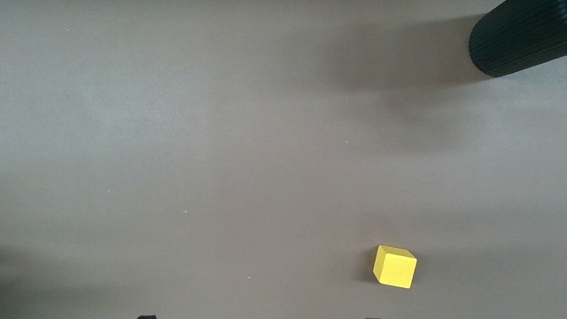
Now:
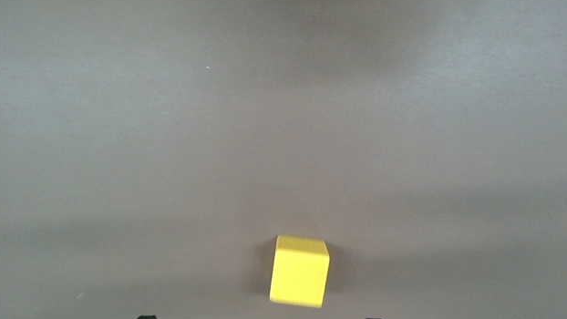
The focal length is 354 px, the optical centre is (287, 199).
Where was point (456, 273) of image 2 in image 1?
[490, 274]
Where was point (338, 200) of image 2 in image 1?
[419, 224]
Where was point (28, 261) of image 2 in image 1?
[219, 254]
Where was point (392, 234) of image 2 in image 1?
[451, 247]
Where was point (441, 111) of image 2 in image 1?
[485, 173]
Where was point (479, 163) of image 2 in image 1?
[507, 206]
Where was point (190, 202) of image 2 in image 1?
[327, 222]
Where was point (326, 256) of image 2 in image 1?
[414, 259]
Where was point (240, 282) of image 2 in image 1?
[352, 274]
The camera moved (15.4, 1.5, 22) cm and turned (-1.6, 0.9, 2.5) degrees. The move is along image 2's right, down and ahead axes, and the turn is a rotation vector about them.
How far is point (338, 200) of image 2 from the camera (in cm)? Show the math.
Match in image 1: (419, 224)
Lens distortion: small
Without the rotation = (419, 224) rotated by (1.6, -0.9, -2.5) degrees = (413, 208)
Disparity in x = 413 - 338 = 75 px
Pixels from centre = 413 - 287 = 126 px
Depth = (focal length * move right - pixels from centre * move ahead) / disparity = (354 * 15.4 - 126 * 22) / 75 = (5451.6 - 2772) / 75 = 2679.6 / 75 = 35.7 cm
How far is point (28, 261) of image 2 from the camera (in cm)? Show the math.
Match in image 1: (219, 254)
Lens distortion: small
Without the rotation = (219, 254) rotated by (1.6, -0.9, -2.5) degrees = (216, 247)
Disparity in x = 216 - 28 = 188 px
Pixels from centre = 216 - 287 = -71 px
Depth = (focal length * move right - pixels from centre * move ahead) / disparity = (354 * 15.4 - (-71) * 22) / 188 = (5451.6 - (-1562)) / 188 = 7013.6 / 188 = 37.3 cm
